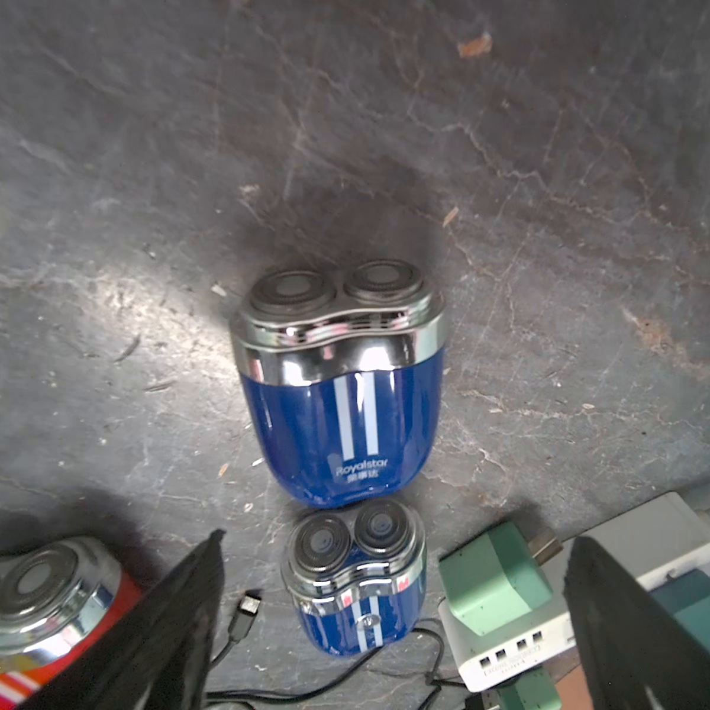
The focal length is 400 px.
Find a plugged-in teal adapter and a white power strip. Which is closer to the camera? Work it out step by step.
Plugged-in teal adapter: at (496, 585), depth ≈ 18.7 cm
White power strip: at (658, 538), depth ≈ 22.2 cm
Comparison: 18.7 < 22.2
Closer to the camera: plugged-in teal adapter
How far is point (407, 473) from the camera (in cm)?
12.0
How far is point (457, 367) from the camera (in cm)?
14.7
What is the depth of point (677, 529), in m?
0.222
